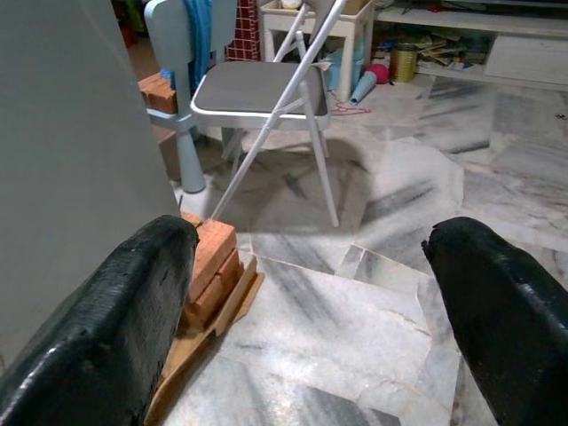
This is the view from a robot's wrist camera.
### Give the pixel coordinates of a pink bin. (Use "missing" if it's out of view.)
missing

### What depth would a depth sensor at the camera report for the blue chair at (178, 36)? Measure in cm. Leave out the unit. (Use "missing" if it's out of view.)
97.7

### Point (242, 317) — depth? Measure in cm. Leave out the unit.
90.7

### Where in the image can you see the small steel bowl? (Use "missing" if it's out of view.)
missing

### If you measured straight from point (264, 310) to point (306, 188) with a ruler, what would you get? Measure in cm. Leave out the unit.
50.2

